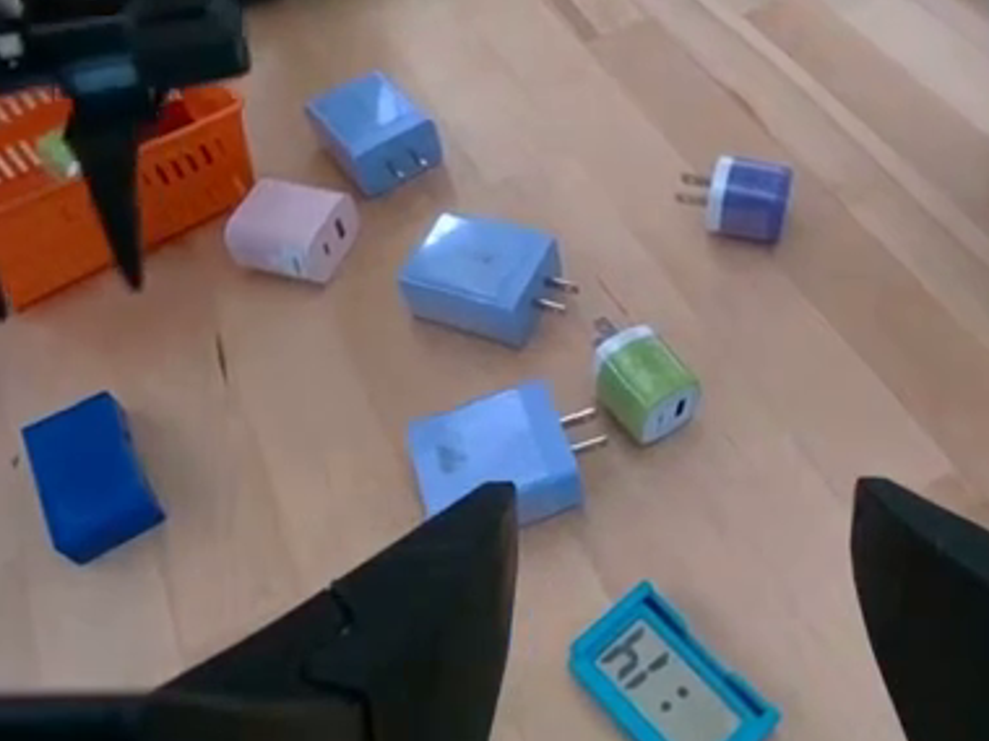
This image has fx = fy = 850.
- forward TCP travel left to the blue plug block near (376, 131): 33 centimetres
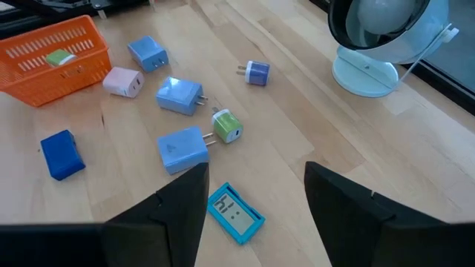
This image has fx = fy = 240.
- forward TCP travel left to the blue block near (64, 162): 17 centimetres
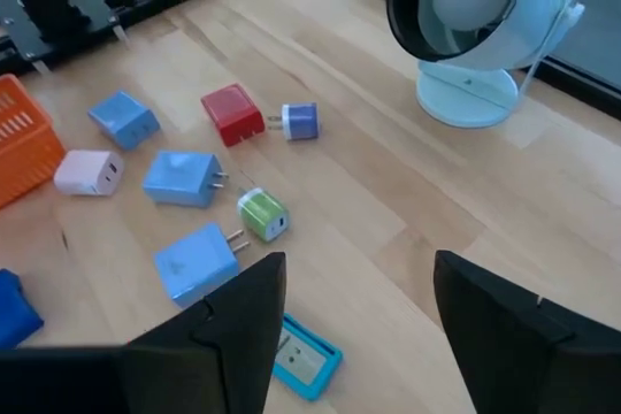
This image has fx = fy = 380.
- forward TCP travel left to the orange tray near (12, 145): 23 centimetres
